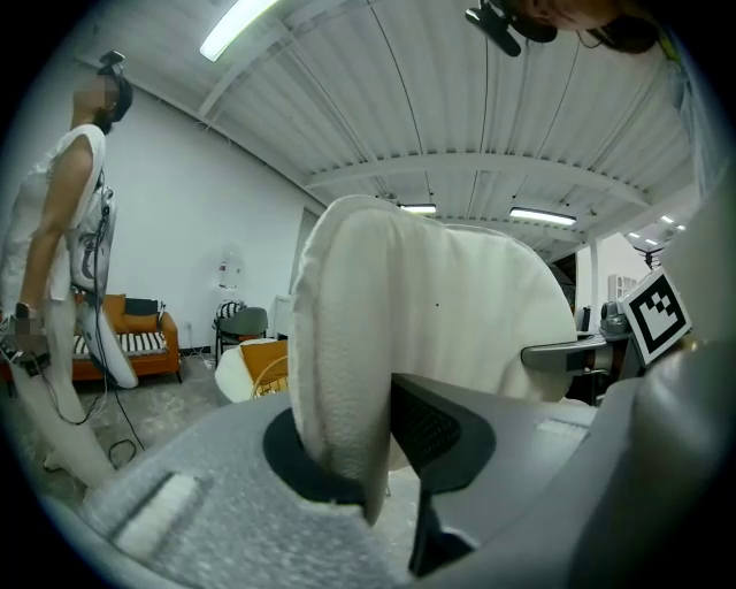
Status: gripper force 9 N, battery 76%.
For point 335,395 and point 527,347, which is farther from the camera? Point 527,347.
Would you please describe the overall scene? A gripper is holding a large cream-coloured padded item in an indoor room with white walls and a ribbed ceiling. A person in white stands on the left, with an orange sofa behind them, and part of another person's head shows at the top right. Long ceiling lights and some other furniture are visible in the background.
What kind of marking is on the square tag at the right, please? A black-and-white blocky, code-like pattern.
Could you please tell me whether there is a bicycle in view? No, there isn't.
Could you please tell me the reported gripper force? 9 N
